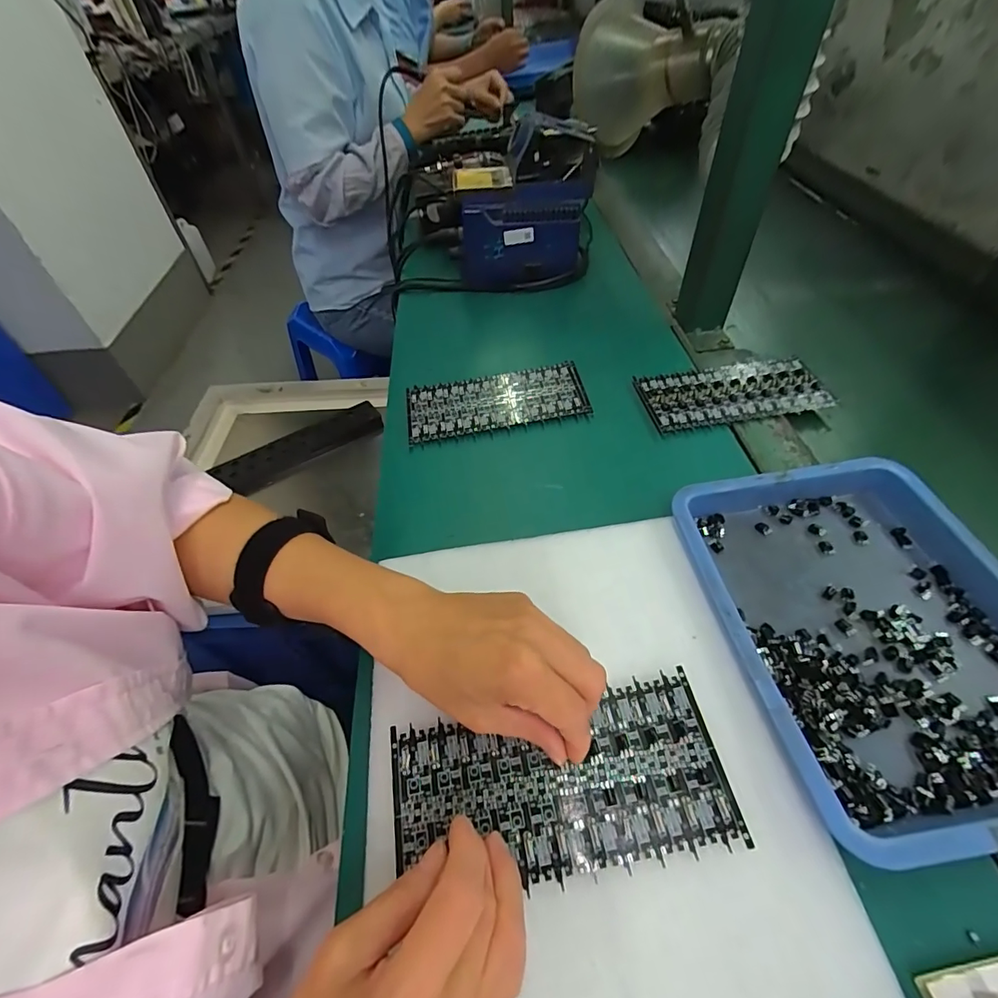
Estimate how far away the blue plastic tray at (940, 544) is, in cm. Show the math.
Opposite edges: (803, 468), (987, 855)
Real size ≈ 25.4 cm
Size in pixels = sqrt((987 - 803)^2 + (855 - 468)^2) = 429 px
Focal length ≈ 470 px
Depth = focal length * real size / size in pixels = 470 * 25.4 / 429 = 27.8 cm
